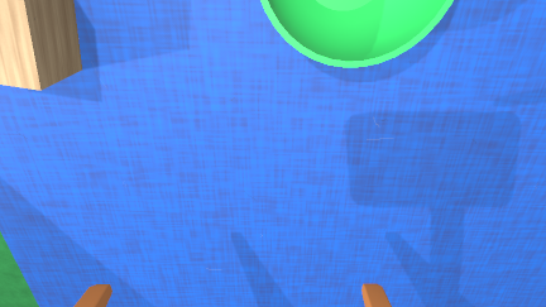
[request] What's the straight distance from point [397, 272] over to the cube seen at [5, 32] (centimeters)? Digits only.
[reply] 29
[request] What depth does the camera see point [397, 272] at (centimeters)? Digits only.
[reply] 27
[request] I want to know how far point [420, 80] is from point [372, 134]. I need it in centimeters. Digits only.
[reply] 4
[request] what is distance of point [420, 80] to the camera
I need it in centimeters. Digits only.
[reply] 20
